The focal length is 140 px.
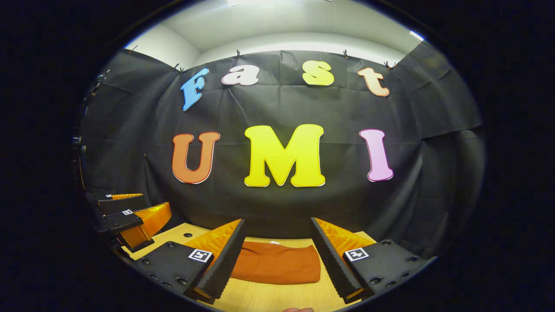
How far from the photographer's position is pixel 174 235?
48.1cm

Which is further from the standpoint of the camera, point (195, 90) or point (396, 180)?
point (195, 90)

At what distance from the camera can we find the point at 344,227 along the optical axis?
1.966ft

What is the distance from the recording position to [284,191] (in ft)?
1.932

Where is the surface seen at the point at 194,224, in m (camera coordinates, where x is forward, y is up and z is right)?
(0.658, -0.457, -0.519)

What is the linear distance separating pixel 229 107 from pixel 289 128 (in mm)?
335

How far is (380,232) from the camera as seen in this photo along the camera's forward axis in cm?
55.5

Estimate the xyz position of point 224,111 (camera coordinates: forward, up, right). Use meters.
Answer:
(0.639, 0.281, -0.277)

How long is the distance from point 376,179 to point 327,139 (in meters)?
0.343

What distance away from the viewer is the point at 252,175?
0.603 meters

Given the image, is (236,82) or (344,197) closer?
(344,197)

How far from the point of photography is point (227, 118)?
636mm

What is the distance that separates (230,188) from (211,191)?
0.107 m

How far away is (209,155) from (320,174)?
1.725 feet

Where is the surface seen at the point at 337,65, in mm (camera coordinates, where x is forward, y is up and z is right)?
(652, 706, 392)

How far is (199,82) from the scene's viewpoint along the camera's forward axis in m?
0.629

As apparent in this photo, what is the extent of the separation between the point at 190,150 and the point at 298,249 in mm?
763

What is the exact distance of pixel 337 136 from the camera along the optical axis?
601 mm

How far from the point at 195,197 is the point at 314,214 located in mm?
605

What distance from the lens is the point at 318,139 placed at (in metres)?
0.601
